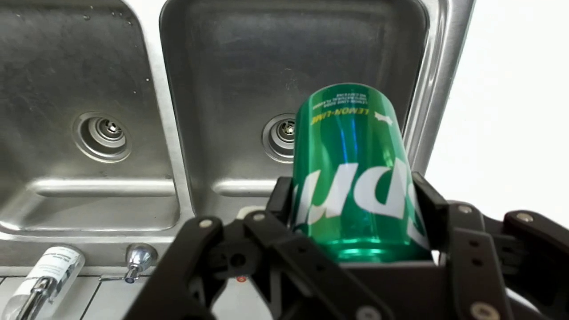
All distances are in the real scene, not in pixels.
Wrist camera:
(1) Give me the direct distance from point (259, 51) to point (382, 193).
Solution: 486 millimetres
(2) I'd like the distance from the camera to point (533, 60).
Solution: 453 millimetres
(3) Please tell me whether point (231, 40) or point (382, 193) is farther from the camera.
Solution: point (231, 40)
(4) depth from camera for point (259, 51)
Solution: 564 millimetres
